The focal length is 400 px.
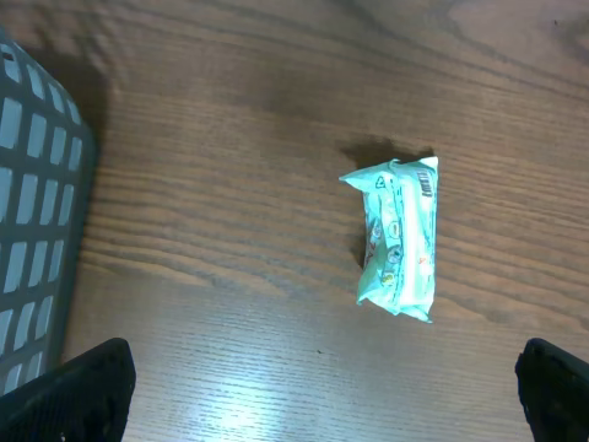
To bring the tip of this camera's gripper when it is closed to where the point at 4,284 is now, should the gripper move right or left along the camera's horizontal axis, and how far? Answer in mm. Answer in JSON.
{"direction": "left", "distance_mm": 154}

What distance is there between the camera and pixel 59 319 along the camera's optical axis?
296 millimetres

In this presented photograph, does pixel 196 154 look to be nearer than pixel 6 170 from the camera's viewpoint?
No

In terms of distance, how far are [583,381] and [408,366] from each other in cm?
26.2

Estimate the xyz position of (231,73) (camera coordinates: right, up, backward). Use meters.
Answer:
(-0.051, 0.120, -0.328)

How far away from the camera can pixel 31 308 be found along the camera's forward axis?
0.806 feet

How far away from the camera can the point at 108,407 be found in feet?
0.30

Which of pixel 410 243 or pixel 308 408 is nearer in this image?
pixel 410 243

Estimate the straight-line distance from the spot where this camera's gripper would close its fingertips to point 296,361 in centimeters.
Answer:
23.1

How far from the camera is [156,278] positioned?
12.56 inches

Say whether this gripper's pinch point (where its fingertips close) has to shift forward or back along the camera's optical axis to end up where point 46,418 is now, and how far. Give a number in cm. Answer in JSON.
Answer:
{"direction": "back", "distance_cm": 2.1}

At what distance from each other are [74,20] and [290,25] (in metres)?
0.17

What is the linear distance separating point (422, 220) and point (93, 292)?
0.26m

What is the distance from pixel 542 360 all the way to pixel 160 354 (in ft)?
0.96

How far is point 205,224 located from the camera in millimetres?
321

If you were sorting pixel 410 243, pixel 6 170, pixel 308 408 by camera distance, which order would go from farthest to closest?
1. pixel 308 408
2. pixel 410 243
3. pixel 6 170

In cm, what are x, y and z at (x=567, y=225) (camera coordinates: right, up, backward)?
(22.8, -0.3, -31.5)

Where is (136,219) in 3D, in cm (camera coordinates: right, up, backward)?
(-12.3, 0.2, -32.2)

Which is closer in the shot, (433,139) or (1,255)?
(1,255)

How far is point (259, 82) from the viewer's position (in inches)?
12.86

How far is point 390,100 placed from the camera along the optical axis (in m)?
0.32

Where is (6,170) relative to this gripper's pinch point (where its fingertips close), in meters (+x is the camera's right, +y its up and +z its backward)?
(-0.143, 0.058, -0.104)

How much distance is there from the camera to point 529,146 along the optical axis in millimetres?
320

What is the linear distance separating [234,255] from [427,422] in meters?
0.20

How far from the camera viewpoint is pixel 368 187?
0.28 m

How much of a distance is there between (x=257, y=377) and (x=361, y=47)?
0.28 metres

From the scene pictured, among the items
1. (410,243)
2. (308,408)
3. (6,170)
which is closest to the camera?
(6,170)
